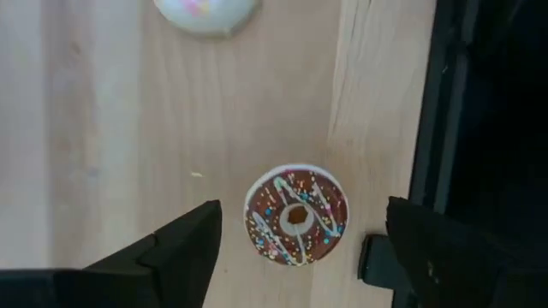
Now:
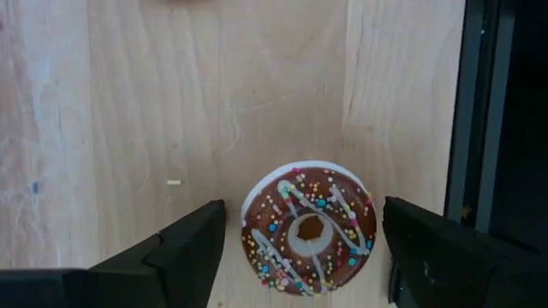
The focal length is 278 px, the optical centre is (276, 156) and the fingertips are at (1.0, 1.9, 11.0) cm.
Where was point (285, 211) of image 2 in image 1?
[278, 200]
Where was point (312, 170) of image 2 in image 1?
[299, 171]
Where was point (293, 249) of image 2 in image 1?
[283, 229]
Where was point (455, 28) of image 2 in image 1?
[421, 67]
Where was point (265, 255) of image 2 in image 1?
[261, 231]
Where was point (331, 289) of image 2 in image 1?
[310, 261]
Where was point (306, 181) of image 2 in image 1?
[295, 179]
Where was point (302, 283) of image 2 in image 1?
[288, 255]
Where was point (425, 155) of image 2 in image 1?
[392, 163]
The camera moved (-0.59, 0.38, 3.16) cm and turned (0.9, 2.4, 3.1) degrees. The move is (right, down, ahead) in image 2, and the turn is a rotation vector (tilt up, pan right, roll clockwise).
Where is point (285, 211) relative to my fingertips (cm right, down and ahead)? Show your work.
Match in image 1: (278, 200)
Lens distortion: small
Without the rotation = (278, 200) rotated by (-0.9, -2.4, -3.1) degrees = (269, 205)
Disparity in x = 269 - 285 = -16 px
Pixels from centre = 269 - 276 = -7 px
Depth = (focal length * move right - pixels from centre * move ahead) / disparity = (278 * (-0.59) - (-7) * 3.16) / (-16) = (-164.02 - (-22.12)) / (-16) = -141.9 / (-16) = 8.9 cm
Right of the camera = (x - centre x) * depth / focal length = (285 - 276) * 8.9 / 278 = 0.3 cm
Down from the camera = (y - centre y) * depth / focal length = (211 - 156) * 8.9 / 278 = 1.8 cm
From the fingertips = (right, down, depth) - fingertips = (0.3, 1.8, 8.9) - (1.0, 1.9, 11.0) = (-0.7, -0.1, -2.1) cm
Between the fingers? yes
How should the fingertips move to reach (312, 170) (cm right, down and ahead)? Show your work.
Match in image 1: (299, 171)
Lens distortion: small
Without the rotation = (299, 171) rotated by (-0.9, -2.4, -3.1) degrees = (288, 174)
Disparity in x = 288 - 312 = -24 px
Pixels from centre = 288 - 276 = 12 px
Depth = (focal length * move right - pixels from centre * move ahead) / disparity = (278 * (-0.59) - 12 * 3.16) / (-24) = (-164.02 - 37.92) / (-24) = -201.94 / (-24) = 8.4 cm
Right of the camera = (x - centre x) * depth / focal length = (312 - 276) * 8.4 / 278 = 1.1 cm
Down from the camera = (y - centre y) * depth / focal length = (170 - 156) * 8.4 / 278 = 0.4 cm
From the fingertips = (right, down, depth) - fingertips = (1.1, 0.4, 8.4) - (1.0, 1.9, 11.0) = (0.1, -1.5, -2.6) cm
Between the fingers? no
